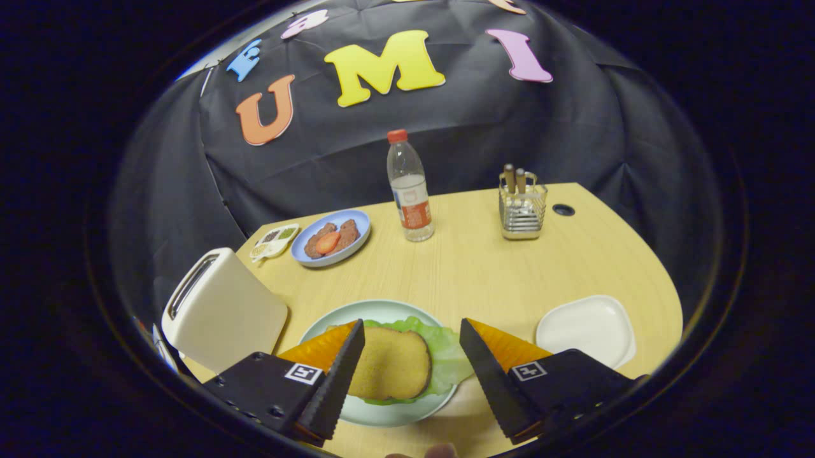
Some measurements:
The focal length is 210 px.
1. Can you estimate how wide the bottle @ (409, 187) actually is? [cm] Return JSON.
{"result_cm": 6.2}
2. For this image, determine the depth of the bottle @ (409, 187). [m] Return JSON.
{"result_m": 0.345}
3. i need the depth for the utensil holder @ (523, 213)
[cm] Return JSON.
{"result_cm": 32.8}
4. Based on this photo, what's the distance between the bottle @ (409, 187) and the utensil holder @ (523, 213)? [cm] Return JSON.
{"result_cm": 20.8}
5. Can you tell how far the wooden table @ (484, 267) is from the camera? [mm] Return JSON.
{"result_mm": 314}
